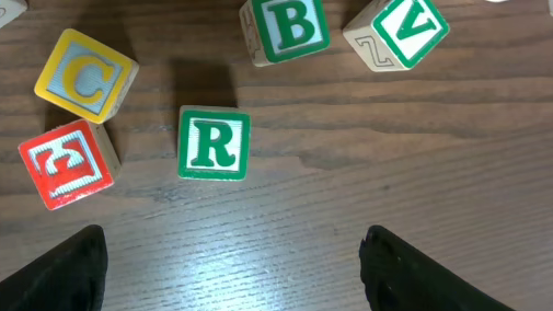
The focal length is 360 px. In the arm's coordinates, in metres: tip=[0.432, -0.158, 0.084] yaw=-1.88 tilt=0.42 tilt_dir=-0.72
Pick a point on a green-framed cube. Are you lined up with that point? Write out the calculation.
Green-framed cube: at (215, 126)
Going straight down, the gripper lands at: (199, 173)
Offset right in the image ≈ 0.004 m
Offset up in the image ≈ 0.027 m
Image right, in the arm's axes = (cos(yaw), sin(yaw)) = (cos(-1.88), sin(-1.88)) = (-0.304, -0.953)
Image up, in the arm's axes = (-sin(yaw), cos(yaw)) = (0.953, -0.304)
Move = offset right · image right + offset up · image up = 0.004 · (-0.304, -0.953) + 0.027 · (0.953, -0.304) = (0.025, -0.012) m
Goal = tip + move = (0.432, -0.158) + (0.025, -0.012) = (0.457, -0.170) m
Distance to move = √(0.025² + (-0.012)²) = 0.028 m
Lined up (within 0.02 m)? 0.028 ≥ 0.02, so no
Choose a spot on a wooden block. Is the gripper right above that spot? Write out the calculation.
Wooden block: at (89, 75)
Going straight down, the gripper lands at: (199, 173)
Offset right in the image ≈ -0.047 m
Offset up in the image ≈ 0.048 m
Image right, in the arm's axes = (cos(yaw), sin(yaw)) = (cos(-1.88), sin(-1.88)) = (-0.304, -0.953)
Image up, in the arm's axes = (-sin(yaw), cos(yaw)) = (0.953, -0.304)
Move = offset right · image right + offset up · image up = -0.047 · (-0.304, -0.953) + 0.048 · (0.953, -0.304) = (0.060, 0.030) m
Goal = tip + move = (0.432, -0.158) + (0.060, 0.030) = (0.492, -0.128) m
Distance to move = √(0.060² + 0.030²) = 0.067 m
Lined up (within 0.02 m)? 0.067 ≥ 0.02, so no
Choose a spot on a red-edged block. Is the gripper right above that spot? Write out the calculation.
Red-edged block: at (71, 162)
Going straight down, the gripper lands at: (199, 173)
Offset right in the image ≈ -0.055 m
Offset up in the image ≈ 0.013 m
Image right, in the arm's axes = (cos(yaw), sin(yaw)) = (cos(-1.88), sin(-1.88)) = (-0.304, -0.953)
Image up, in the arm's axes = (-sin(yaw), cos(yaw)) = (0.953, -0.304)
Move = offset right · image right + offset up · image up = -0.055 · (-0.304, -0.953) + 0.013 · (0.953, -0.304) = (0.029, 0.048) m
Goal = tip + move = (0.432, -0.158) + (0.029, 0.048) = (0.461, -0.110) m
Distance to move = √(0.029² + 0.048²) = 0.056 m
Lined up (within 0.02 m)? 0.056 ≥ 0.02, so no
